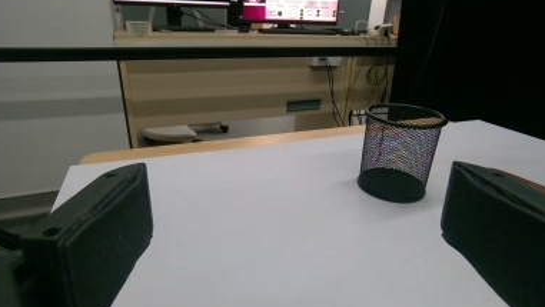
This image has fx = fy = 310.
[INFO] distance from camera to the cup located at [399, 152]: 0.3 meters
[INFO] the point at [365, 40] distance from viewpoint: 1.7 meters
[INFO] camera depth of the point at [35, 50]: 0.9 meters
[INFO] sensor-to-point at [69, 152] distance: 1.3 meters
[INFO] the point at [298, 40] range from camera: 1.5 meters
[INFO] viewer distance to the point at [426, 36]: 1.4 meters
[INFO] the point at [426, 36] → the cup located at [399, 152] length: 1.3 meters
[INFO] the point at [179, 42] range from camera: 1.3 meters
